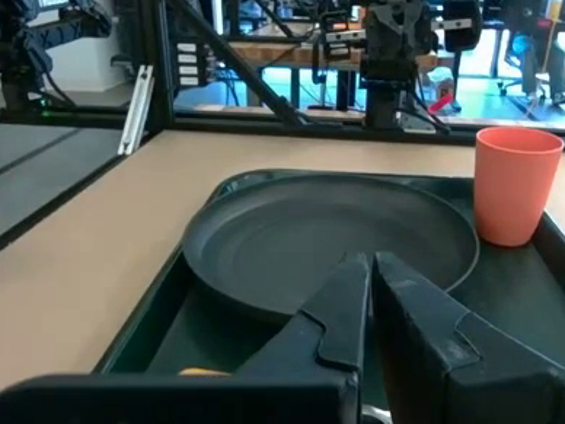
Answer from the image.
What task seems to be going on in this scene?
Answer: A robot gripper seems to be handling tableware on a tray.
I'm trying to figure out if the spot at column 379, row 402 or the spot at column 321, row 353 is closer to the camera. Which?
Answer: The spot at column 321, row 353
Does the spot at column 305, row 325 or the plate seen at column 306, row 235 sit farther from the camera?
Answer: The plate seen at column 306, row 235
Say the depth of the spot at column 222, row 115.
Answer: 83 centimeters
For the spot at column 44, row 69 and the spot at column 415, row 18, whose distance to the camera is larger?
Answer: The spot at column 44, row 69
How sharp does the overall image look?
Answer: Somewhat soft and slightly blurry.
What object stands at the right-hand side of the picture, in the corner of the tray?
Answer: It is a reddish-orange cup.
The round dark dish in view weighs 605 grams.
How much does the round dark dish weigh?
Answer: The round dark dish weighs 605 grams.
